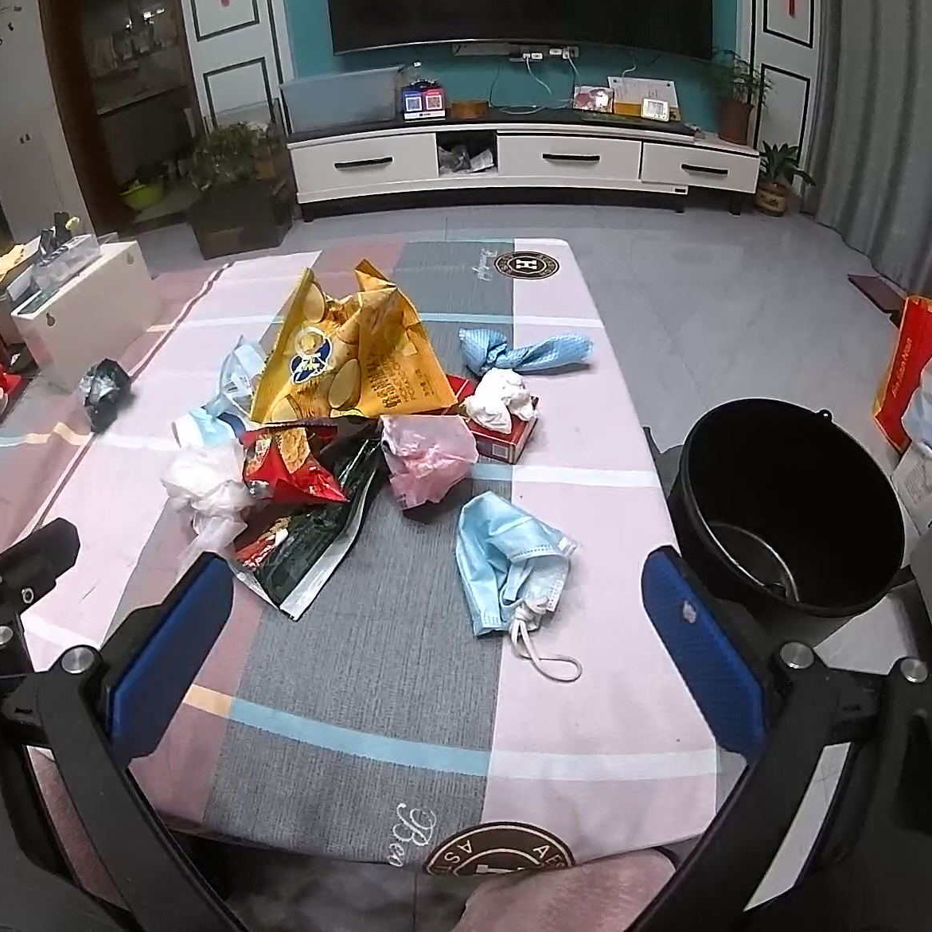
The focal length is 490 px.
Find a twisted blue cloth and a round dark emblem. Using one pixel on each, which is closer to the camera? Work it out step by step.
Twisted blue cloth: pixel (485, 348), depth ~ 42.1 cm
Round dark emblem: pixel (520, 265), depth ~ 60.7 cm
Compare the depths: 42.1 < 60.7
Answer: twisted blue cloth
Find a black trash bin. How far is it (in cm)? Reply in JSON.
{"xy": [785, 516], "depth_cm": 42.8}
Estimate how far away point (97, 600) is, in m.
0.290
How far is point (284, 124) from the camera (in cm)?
181.8
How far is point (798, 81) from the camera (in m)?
1.517
